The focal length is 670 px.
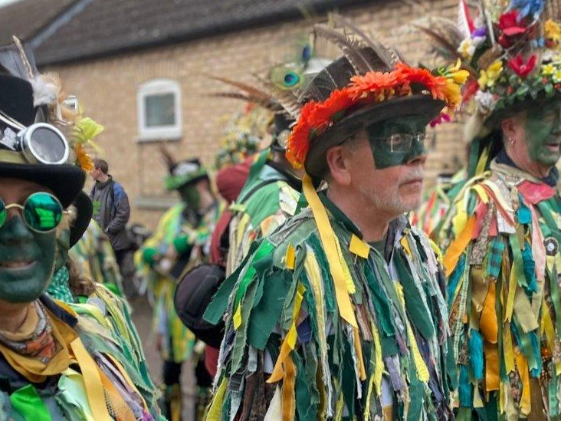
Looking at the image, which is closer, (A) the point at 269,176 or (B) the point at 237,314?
(B) the point at 237,314

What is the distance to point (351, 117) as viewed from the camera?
2.26m

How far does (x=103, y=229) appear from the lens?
2.20 m

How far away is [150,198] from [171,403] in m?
6.05

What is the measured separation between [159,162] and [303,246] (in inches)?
343

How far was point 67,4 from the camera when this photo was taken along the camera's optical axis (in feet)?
46.0

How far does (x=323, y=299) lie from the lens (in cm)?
219

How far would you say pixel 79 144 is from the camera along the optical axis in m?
1.79

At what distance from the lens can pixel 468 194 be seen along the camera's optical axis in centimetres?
357

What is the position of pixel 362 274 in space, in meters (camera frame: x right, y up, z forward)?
(0.28, -0.22, 2.34)

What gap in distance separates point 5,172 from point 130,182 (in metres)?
9.86

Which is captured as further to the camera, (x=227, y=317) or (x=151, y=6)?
(x=151, y=6)

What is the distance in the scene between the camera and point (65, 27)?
13481mm

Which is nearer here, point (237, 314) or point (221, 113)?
point (237, 314)

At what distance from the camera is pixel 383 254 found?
97.5 inches

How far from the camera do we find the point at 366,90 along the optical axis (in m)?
2.21

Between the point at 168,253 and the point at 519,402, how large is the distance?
117 inches

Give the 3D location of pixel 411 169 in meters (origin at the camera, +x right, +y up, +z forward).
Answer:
(0.45, 0.14, 2.35)

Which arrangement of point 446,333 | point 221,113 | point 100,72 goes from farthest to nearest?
point 100,72 → point 221,113 → point 446,333

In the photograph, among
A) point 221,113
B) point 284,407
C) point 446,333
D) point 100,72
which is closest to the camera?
point 284,407

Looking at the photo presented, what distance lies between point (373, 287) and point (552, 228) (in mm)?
1528

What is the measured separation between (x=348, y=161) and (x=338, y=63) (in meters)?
0.36

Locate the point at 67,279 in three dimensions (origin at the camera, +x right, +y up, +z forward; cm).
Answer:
(-76, -25, 235)
